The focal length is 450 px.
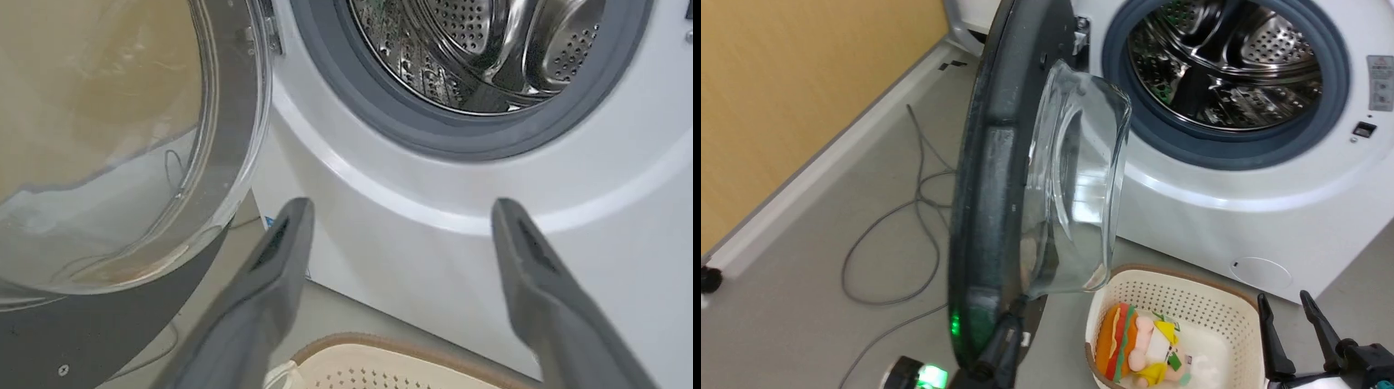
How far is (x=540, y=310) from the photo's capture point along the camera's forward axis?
0.253ft

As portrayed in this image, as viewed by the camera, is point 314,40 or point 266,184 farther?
point 266,184

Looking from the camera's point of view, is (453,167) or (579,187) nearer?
(579,187)

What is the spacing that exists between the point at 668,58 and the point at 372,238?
14.84 inches

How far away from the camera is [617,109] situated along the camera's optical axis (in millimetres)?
328

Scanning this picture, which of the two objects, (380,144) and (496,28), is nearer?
(380,144)

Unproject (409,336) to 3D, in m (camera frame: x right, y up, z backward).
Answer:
(0.092, -0.204, -0.641)

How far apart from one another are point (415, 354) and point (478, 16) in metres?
0.558

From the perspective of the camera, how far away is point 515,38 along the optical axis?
0.707 m

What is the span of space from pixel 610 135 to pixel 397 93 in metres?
0.246

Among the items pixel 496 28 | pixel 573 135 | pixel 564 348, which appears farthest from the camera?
pixel 496 28

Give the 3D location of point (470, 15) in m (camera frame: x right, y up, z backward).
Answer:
(0.210, 0.306, -0.732)

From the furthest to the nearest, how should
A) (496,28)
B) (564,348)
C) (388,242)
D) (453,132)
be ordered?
(496,28) > (388,242) > (453,132) > (564,348)

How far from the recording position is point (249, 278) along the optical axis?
8.8 cm

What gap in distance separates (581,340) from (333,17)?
0.485m

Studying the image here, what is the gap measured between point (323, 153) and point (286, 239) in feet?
1.508

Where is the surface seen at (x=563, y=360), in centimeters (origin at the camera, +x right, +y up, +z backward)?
(3.4, -2.6, -6.7)

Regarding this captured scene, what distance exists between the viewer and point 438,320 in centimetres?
58.8

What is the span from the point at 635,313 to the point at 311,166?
1.281ft

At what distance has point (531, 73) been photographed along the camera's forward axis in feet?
2.360

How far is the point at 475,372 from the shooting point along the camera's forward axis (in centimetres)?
43.3

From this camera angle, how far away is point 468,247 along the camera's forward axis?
1.574 feet

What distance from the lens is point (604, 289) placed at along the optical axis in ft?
1.317
